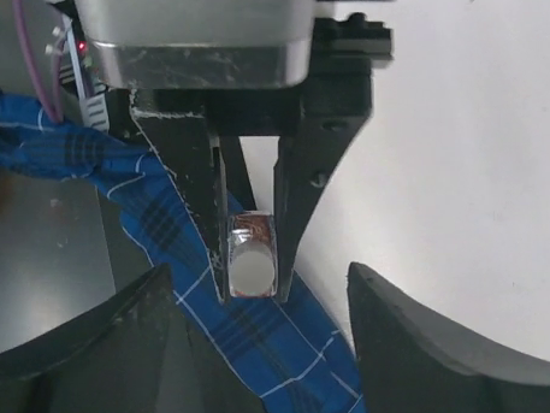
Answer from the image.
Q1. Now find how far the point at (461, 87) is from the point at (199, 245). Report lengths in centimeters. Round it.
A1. Approximately 31 cm.

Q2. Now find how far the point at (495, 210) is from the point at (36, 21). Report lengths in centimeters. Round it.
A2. Approximately 55 cm.

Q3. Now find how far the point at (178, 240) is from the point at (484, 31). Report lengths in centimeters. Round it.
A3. Approximately 38 cm.

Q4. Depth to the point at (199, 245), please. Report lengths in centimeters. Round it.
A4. 43 cm.

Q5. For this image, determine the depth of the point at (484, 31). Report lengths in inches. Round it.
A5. 19 in, roughly.

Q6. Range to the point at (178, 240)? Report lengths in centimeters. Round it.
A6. 44 cm from the camera.

